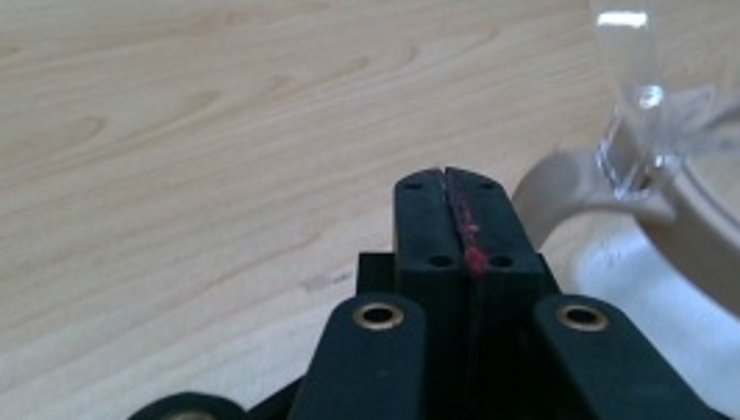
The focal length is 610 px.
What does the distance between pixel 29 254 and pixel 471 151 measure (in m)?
0.18

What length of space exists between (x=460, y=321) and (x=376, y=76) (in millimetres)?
240

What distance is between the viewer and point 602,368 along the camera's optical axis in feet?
0.21

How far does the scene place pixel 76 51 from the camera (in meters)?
0.28

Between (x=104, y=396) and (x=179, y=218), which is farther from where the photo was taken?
(x=179, y=218)

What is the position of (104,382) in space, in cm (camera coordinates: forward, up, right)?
(17.5, -4.9, -7.6)

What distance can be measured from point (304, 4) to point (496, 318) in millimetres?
301

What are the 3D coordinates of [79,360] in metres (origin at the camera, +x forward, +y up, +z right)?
(0.178, -0.043, -0.084)

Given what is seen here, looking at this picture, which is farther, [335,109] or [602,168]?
[335,109]

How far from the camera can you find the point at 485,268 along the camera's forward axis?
8.0 cm

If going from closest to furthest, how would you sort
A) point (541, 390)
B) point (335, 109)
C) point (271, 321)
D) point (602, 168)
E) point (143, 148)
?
1. point (541, 390)
2. point (602, 168)
3. point (271, 321)
4. point (143, 148)
5. point (335, 109)

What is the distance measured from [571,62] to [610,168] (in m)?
0.24

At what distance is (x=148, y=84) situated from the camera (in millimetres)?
270

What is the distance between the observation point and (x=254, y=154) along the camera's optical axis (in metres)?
0.25

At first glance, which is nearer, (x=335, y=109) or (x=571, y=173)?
(x=571, y=173)

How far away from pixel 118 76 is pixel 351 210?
12.6 cm

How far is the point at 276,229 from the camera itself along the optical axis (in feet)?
0.74

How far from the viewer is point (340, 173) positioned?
0.25 meters

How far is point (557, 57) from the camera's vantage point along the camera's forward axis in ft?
1.16

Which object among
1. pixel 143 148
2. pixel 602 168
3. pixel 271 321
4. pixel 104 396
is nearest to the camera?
pixel 602 168

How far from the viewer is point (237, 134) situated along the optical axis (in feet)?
0.84

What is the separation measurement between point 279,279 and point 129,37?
0.16 meters

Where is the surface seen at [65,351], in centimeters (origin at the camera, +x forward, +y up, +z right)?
(18.0, -4.1, -8.9)
